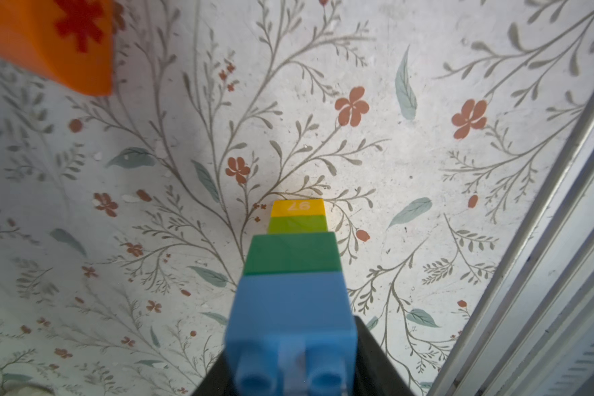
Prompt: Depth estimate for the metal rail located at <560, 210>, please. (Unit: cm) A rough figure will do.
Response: Roughly 14 cm.

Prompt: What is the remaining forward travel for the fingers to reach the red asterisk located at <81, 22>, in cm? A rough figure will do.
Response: Roughly 5 cm.

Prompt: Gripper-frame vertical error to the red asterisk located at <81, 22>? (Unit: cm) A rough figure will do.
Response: 11 cm up.

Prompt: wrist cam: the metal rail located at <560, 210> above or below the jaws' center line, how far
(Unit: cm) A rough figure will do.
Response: 2 cm up.

